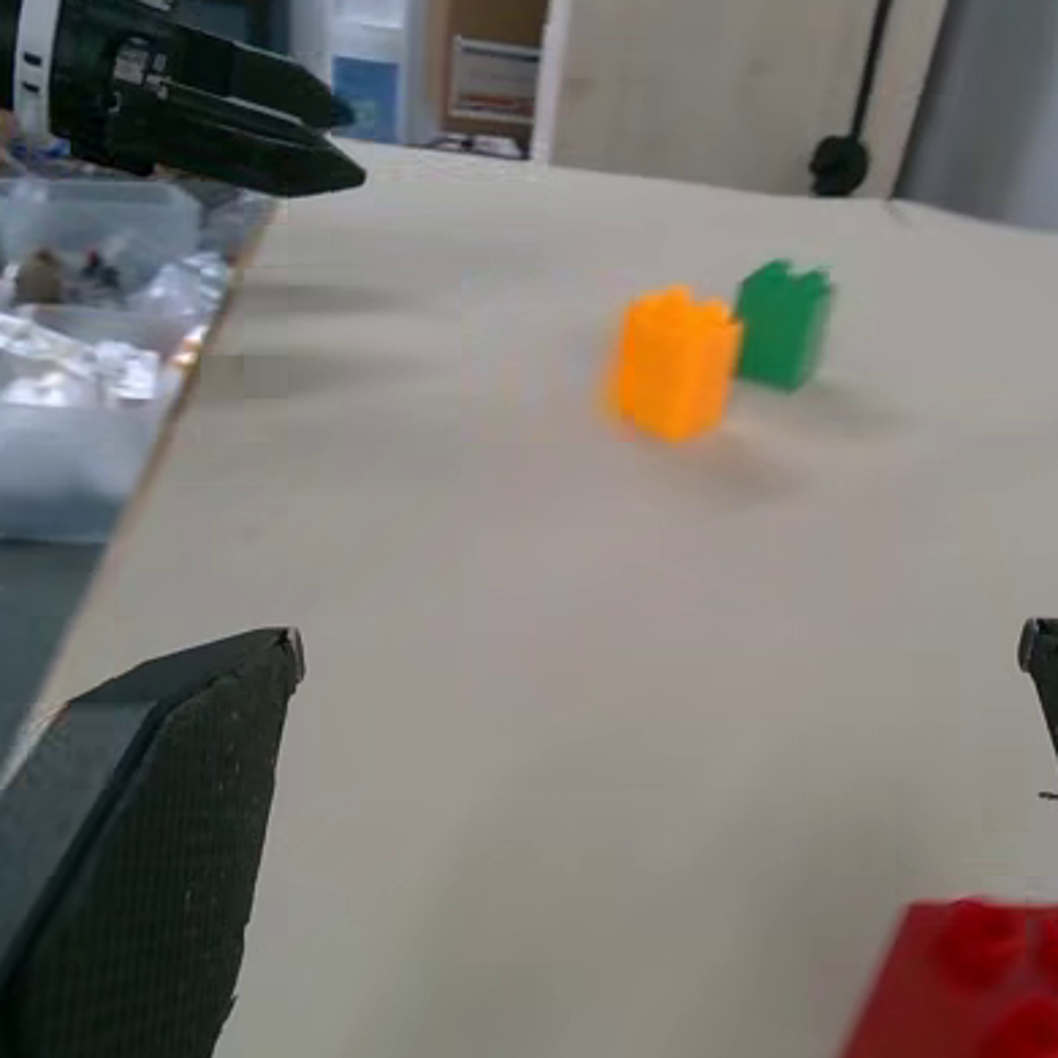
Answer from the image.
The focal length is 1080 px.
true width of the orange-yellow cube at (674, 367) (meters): 0.040
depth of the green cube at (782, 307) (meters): 0.411
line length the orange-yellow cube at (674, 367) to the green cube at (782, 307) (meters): 0.084
